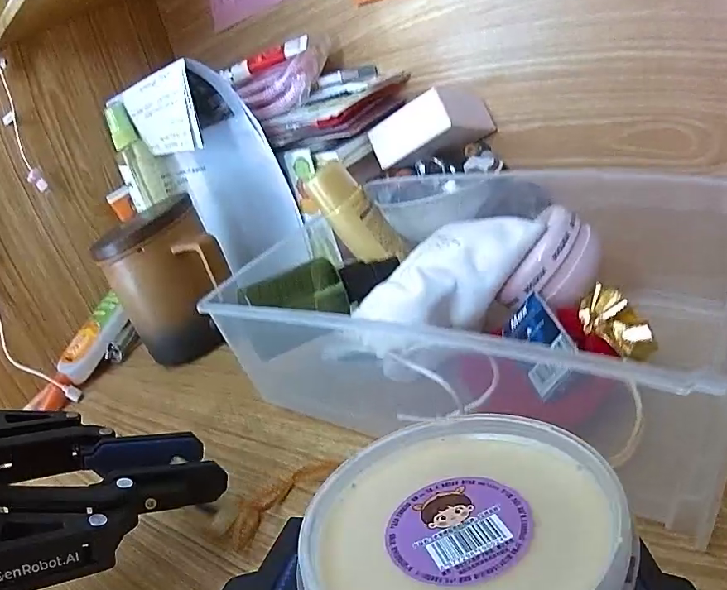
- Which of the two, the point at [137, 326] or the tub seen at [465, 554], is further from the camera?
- The point at [137, 326].
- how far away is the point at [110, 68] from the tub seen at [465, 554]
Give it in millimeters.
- 598 mm.
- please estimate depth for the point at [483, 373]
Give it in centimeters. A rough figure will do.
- 16 cm.
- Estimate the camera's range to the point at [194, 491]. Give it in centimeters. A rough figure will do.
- 20 cm.
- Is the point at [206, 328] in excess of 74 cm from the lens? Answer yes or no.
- No.
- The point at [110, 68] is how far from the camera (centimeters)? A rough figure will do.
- 49 cm.
